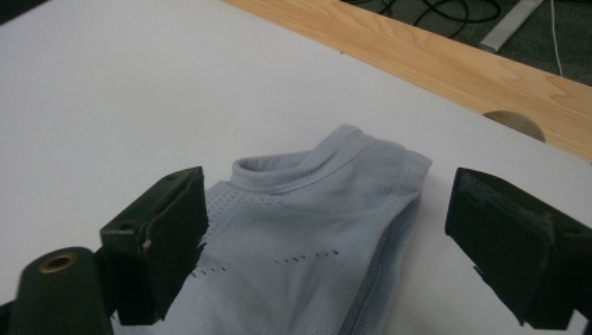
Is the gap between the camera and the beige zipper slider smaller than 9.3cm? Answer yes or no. Not in this picture.
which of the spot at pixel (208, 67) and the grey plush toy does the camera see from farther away Grey plush toy not visible.
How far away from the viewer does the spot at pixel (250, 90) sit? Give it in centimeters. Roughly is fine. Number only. 27
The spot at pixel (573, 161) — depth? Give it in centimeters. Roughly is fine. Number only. 20
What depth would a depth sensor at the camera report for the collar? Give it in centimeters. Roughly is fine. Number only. 19
